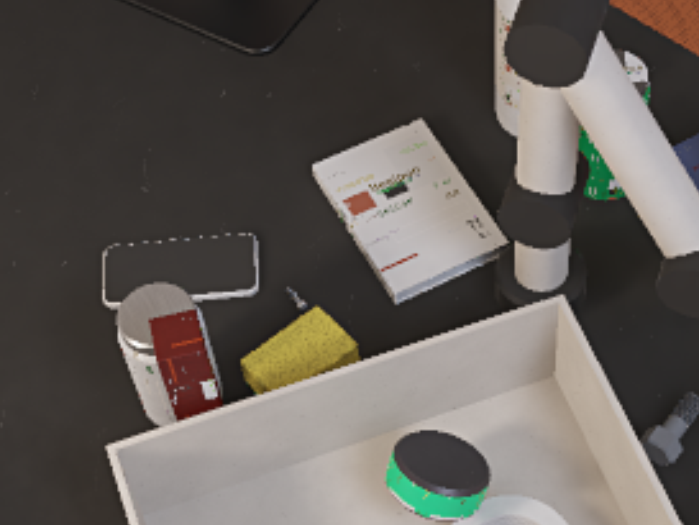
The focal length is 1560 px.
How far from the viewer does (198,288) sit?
1.493 metres

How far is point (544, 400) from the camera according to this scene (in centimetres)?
139.5

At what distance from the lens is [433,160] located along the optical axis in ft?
5.092

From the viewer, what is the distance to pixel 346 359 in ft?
4.620
